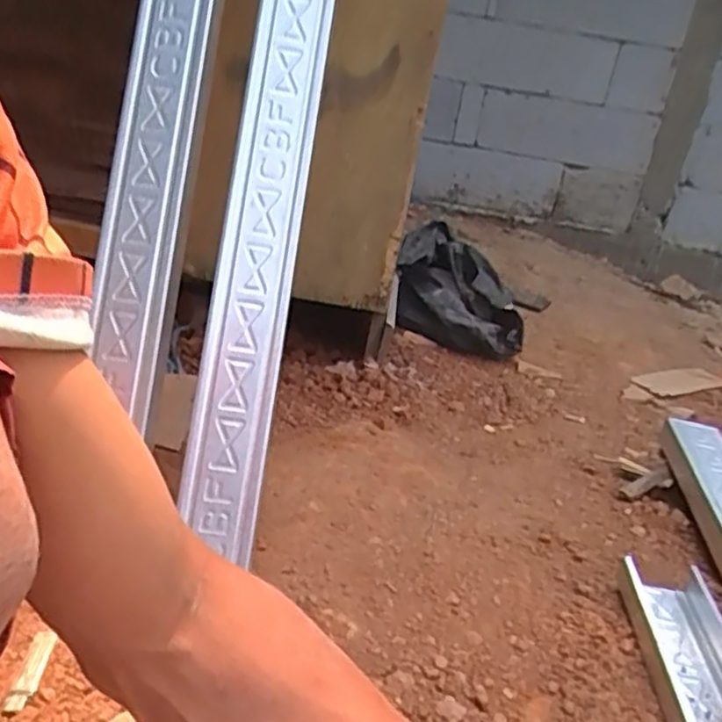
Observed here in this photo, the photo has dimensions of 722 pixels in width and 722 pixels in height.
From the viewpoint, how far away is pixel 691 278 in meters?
2.209

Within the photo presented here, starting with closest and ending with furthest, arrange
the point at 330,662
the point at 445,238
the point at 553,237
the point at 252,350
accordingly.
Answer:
the point at 330,662 < the point at 252,350 < the point at 445,238 < the point at 553,237

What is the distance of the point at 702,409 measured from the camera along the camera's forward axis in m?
1.323

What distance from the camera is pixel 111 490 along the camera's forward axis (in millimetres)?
255

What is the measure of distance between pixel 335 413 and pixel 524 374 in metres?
0.446

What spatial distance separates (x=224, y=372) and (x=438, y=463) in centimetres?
38.2

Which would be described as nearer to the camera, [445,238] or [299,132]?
[299,132]

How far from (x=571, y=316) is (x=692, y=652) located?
96.1 centimetres

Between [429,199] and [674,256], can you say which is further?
[429,199]

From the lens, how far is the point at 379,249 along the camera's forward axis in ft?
3.401

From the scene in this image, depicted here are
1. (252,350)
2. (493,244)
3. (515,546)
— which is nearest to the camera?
(252,350)

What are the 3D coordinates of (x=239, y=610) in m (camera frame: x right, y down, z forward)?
(-0.054, 0.111, 0.313)

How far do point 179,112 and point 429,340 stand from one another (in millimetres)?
709

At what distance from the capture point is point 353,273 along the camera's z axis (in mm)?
1061

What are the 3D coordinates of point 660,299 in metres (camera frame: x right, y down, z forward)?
(0.862, -0.179, 2.017)

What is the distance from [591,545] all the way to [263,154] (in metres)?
0.560

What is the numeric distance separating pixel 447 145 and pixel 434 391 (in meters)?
1.393

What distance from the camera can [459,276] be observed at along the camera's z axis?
1.350 m

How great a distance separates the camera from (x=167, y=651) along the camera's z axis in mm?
295

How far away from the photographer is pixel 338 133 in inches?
38.48

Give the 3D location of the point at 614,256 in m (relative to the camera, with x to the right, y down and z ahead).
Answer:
(0.819, -0.339, 2.261)

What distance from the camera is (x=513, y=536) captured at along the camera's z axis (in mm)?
800

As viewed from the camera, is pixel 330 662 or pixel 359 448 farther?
pixel 359 448
